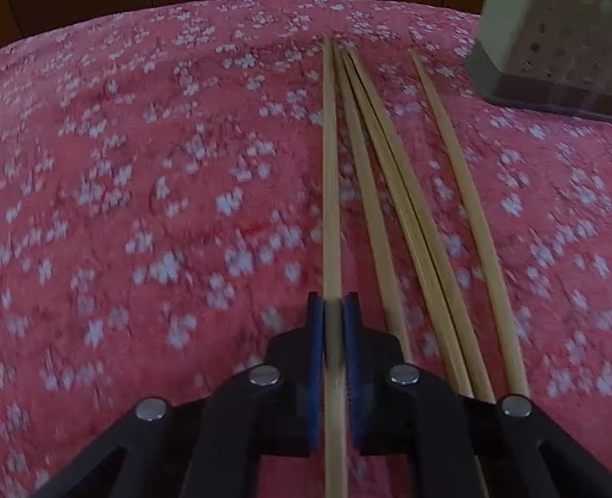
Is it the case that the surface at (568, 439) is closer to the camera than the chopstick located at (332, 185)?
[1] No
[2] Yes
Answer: [2] Yes
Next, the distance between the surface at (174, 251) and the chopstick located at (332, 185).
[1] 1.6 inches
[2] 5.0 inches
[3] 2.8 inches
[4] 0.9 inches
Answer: [3] 2.8 inches
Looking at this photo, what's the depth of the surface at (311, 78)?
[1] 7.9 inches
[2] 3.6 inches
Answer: [1] 7.9 inches
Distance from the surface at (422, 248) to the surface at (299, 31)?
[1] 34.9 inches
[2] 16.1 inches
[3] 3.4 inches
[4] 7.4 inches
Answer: [4] 7.4 inches
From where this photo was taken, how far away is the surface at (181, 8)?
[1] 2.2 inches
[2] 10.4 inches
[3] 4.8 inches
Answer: [2] 10.4 inches
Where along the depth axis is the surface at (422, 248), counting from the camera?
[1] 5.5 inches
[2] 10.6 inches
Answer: [1] 5.5 inches
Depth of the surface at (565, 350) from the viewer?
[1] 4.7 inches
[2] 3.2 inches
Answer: [1] 4.7 inches
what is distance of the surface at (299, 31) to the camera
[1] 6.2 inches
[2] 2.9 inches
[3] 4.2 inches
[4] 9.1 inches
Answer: [4] 9.1 inches
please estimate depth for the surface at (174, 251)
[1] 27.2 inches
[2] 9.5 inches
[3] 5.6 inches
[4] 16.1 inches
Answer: [3] 5.6 inches
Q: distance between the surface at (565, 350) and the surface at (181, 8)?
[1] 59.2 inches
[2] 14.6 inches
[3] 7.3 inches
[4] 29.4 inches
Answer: [2] 14.6 inches
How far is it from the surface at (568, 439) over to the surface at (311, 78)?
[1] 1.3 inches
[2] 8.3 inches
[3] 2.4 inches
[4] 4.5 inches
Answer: [2] 8.3 inches
